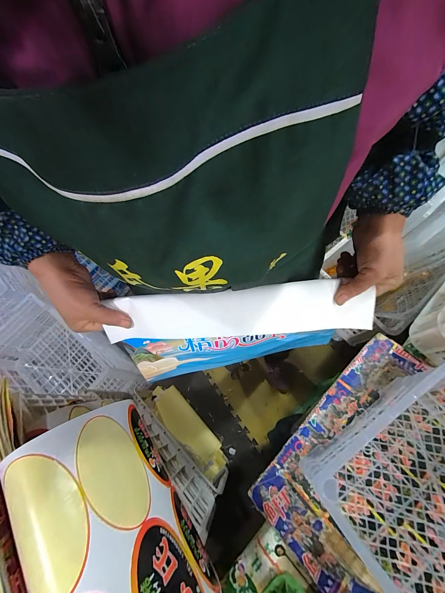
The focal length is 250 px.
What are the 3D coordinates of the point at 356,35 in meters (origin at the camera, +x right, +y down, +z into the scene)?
(0.063, -0.123, 0.116)

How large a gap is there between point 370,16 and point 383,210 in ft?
0.729

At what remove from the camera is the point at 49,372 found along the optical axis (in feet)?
3.673

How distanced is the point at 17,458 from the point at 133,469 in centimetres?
14.0

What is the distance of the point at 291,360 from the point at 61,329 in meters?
1.161

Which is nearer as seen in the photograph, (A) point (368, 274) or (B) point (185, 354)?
(A) point (368, 274)

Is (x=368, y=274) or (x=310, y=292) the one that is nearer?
(x=368, y=274)

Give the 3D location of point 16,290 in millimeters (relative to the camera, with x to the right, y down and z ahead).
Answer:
(-854, -26, 1020)

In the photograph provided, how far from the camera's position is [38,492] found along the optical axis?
0.921 feet

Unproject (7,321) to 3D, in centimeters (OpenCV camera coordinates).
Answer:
(-91.9, 10.8, 105.0)

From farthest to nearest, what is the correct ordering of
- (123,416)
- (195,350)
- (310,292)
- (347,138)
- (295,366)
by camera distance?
(295,366)
(195,350)
(123,416)
(310,292)
(347,138)

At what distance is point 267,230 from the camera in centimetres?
18.6

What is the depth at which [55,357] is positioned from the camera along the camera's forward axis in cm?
115.2

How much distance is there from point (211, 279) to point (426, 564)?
585mm

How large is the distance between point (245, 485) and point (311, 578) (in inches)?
29.49

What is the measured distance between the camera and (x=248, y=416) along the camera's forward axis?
1.178 m

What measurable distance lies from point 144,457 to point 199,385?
3.054ft

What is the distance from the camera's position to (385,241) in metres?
0.296

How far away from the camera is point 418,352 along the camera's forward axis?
0.529 meters

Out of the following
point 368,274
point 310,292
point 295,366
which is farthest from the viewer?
point 295,366

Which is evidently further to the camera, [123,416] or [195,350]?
[195,350]

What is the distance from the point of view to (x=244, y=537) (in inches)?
37.64

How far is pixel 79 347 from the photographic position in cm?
114.3
